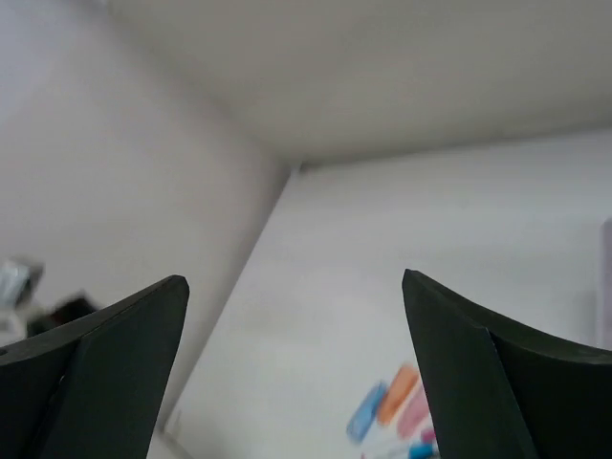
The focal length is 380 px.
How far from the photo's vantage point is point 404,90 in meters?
0.659

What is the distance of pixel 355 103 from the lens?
0.742 meters

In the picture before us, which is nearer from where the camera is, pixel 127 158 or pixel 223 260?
pixel 127 158

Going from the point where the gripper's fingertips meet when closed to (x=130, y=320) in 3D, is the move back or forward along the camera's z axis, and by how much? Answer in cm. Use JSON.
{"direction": "back", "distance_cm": 4.6}

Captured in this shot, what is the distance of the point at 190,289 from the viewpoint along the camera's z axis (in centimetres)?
89.8

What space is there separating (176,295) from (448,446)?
100mm

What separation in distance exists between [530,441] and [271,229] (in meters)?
0.885

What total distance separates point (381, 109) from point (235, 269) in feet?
1.743

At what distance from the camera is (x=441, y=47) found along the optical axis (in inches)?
21.96

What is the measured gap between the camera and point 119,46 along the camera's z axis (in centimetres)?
78.7

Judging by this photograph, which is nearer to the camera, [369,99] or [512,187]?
[512,187]

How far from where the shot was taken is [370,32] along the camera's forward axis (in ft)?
1.914

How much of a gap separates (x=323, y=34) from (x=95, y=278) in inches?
25.06

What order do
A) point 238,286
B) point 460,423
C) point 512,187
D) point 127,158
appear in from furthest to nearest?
point 238,286, point 127,158, point 512,187, point 460,423

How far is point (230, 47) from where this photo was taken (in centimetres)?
73.7

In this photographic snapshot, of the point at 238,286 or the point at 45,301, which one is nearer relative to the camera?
the point at 45,301

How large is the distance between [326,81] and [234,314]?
1.738 ft

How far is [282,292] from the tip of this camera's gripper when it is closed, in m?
0.651

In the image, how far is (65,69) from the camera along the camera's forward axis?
721 mm

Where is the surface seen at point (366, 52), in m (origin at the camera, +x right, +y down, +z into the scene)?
(0.097, -0.297, 0.619)

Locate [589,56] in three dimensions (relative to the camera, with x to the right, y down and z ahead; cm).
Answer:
(36.5, -22.8, 48.5)

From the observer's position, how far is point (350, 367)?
0.591 metres

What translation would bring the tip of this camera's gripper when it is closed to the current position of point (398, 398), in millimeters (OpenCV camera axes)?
(129, 207, 364)

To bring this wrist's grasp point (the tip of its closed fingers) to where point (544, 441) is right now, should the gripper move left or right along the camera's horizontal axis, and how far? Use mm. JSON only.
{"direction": "right", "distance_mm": 46}

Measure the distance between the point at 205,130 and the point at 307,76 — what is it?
325mm

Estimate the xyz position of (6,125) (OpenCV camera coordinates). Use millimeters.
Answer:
(-533, -189, 661)

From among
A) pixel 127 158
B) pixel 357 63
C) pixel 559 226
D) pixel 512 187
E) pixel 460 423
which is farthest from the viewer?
pixel 127 158
